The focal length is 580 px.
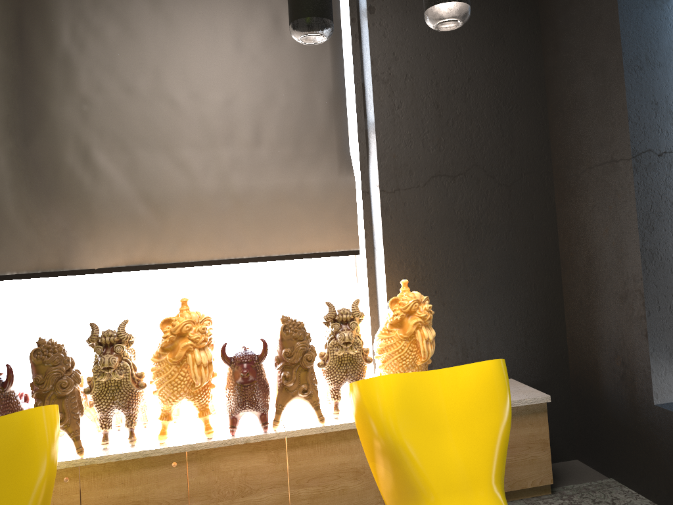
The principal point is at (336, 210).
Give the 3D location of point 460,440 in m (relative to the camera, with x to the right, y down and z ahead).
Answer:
(0.47, 0.86, 2.19)

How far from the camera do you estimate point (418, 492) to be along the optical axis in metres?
2.07

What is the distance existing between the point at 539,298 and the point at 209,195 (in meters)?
2.04

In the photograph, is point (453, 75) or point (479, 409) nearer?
point (479, 409)

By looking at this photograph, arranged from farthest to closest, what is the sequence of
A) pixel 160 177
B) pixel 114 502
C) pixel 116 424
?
pixel 160 177 → pixel 116 424 → pixel 114 502

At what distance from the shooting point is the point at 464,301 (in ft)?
11.1

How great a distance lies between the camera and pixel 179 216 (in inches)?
129

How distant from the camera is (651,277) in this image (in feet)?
9.40

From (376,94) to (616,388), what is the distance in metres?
2.06

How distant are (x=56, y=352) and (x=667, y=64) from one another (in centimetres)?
324

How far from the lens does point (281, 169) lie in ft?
11.2

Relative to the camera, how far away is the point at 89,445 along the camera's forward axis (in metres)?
2.68

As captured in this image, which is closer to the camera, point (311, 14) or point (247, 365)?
point (311, 14)

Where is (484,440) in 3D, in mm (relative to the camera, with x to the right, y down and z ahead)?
(554, 865, 2182)

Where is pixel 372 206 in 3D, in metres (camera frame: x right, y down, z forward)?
(0.21, -0.02, 3.48)

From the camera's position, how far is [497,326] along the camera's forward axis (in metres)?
3.41

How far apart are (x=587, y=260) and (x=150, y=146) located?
255cm

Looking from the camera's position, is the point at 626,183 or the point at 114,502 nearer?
the point at 114,502

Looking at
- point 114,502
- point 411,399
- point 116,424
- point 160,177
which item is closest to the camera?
point 411,399

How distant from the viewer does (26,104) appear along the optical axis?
10.3 ft

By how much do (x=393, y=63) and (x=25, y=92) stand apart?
2037 millimetres

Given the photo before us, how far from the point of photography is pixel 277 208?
3400 millimetres

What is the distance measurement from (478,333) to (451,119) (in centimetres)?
126
